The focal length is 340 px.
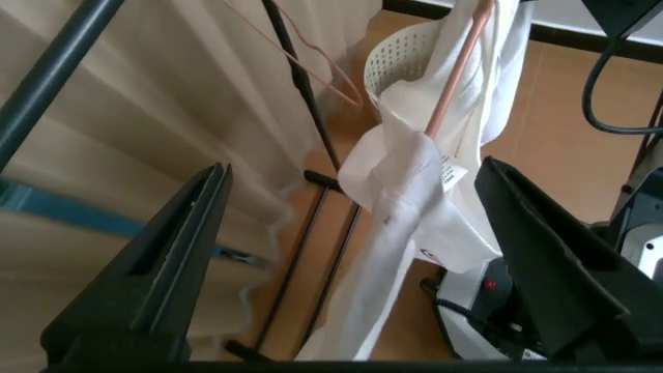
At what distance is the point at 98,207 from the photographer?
577 millimetres

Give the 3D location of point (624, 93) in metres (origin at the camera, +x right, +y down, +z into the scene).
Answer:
(1.119, -0.347, 1.255)

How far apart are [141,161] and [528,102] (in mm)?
1380

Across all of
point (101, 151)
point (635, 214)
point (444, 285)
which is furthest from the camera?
point (444, 285)

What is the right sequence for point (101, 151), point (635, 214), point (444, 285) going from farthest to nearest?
1. point (444, 285)
2. point (101, 151)
3. point (635, 214)

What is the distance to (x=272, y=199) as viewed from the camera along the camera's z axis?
1245mm

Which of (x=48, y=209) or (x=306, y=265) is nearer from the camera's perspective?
(x=48, y=209)

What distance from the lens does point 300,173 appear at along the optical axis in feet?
4.79

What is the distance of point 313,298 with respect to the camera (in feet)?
4.33

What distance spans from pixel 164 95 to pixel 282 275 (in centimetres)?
90.8

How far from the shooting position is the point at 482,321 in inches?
43.51

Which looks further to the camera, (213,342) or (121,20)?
(213,342)

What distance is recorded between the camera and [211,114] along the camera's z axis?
79.7 cm

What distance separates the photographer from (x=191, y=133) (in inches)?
29.66

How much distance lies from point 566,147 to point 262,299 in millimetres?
1310

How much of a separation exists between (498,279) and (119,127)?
1.10 metres

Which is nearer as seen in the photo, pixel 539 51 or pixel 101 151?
pixel 101 151

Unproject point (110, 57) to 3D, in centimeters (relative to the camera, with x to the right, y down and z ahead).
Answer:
(-33.9, -20.0, 51.8)

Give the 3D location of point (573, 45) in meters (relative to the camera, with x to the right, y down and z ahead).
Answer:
(0.971, -0.556, 1.314)

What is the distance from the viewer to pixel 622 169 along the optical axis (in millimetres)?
1183

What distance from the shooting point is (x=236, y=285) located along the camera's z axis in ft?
4.04

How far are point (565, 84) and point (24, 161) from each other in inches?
64.83

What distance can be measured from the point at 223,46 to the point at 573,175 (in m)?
1.25
